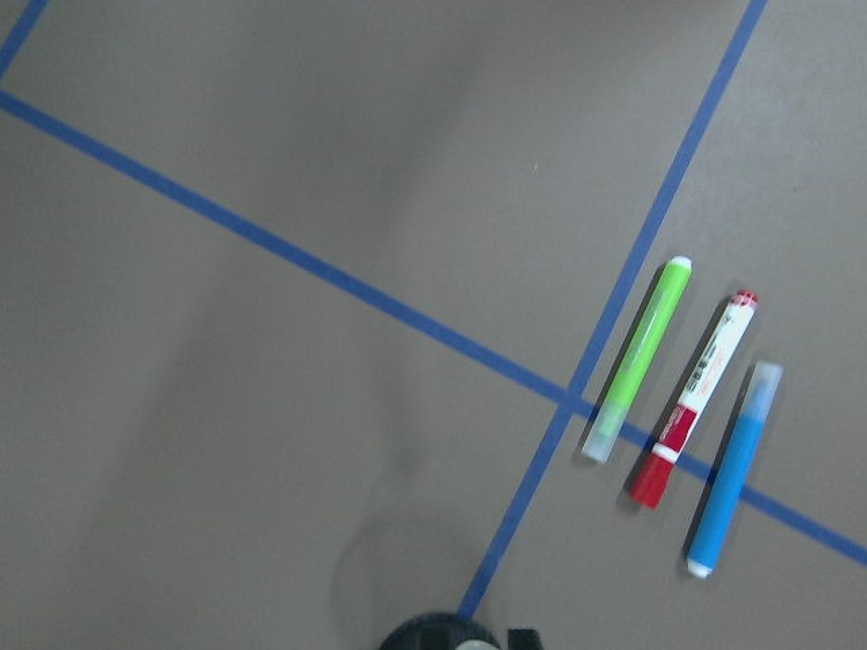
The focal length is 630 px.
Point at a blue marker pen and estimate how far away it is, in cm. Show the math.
Pixel: (702, 555)
Edge pixels: (695, 576), (771, 364)
Span in pixels = sqrt((771 - 695)**2 + (576 - 364)**2) = 225 px
Real span ~ 13.6 cm
Depth = focal length * real span / span in pixels = 630 * 13.6 / 225 = 38.1 cm
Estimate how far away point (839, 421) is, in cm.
39.6
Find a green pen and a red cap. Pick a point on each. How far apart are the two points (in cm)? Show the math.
Green pen: pixel (660, 308), depth ~ 38.3 cm
Red cap: pixel (652, 481), depth ~ 37.4 cm
Gap in the image plane ~ 10.4 cm
Depth gap = 38.3 - 37.4 = 0.9 cm
Distance = sqrt(gap in the image plane**2 + depth gap**2) = sqrt(10.4**2 + 0.9**2) = 10.4 cm
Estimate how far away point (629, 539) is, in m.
0.38
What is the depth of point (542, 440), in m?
0.38
